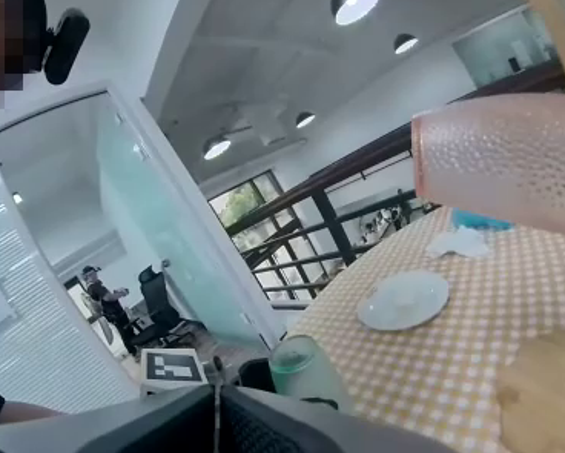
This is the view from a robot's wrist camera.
how far away is the point at (115, 99) from the point at (137, 151)
[m] Answer: 0.43 metres
In three-dimensional space, how far apart are the point at (364, 398) and the point at (83, 88) in m? Answer: 2.13 metres
How far is the point at (206, 295) from me, looking through this camera in m? Answer: 1.91 metres
Which has the larger distance to the camera, the point at (115, 99) or the point at (364, 398)? Answer: the point at (115, 99)
